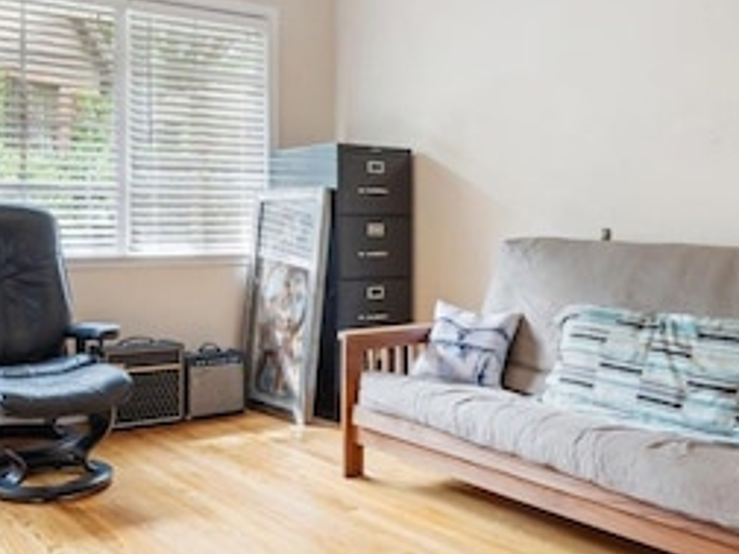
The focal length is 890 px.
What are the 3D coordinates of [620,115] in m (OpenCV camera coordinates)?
(0.99, -0.64, 3.53)

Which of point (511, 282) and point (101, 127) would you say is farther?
point (101, 127)

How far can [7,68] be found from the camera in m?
4.07

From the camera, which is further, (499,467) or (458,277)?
(458,277)

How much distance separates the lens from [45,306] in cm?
372

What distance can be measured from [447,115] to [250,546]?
7.88ft

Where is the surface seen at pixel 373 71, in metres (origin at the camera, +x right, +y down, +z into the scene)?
(0.02, -1.13, 4.83)

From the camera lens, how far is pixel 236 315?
4838 millimetres

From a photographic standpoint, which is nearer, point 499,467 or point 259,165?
point 499,467

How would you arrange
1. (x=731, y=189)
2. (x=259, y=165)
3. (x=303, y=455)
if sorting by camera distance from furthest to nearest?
(x=259, y=165), (x=303, y=455), (x=731, y=189)

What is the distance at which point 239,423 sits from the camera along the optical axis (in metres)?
4.37

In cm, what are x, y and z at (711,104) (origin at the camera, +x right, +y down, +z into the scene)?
(123, -63, 321)

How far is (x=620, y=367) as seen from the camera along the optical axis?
2.82 m

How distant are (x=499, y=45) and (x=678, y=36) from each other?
938 mm

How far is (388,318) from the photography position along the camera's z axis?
4493 mm

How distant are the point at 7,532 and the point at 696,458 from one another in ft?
6.84

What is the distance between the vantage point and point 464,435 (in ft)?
9.58

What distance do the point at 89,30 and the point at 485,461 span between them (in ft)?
9.45

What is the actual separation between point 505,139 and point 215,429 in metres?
1.92

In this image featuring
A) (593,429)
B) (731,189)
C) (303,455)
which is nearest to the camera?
(593,429)

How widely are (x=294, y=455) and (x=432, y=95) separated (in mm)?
1894

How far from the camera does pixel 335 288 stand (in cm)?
430

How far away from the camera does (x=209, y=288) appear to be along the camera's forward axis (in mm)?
4721
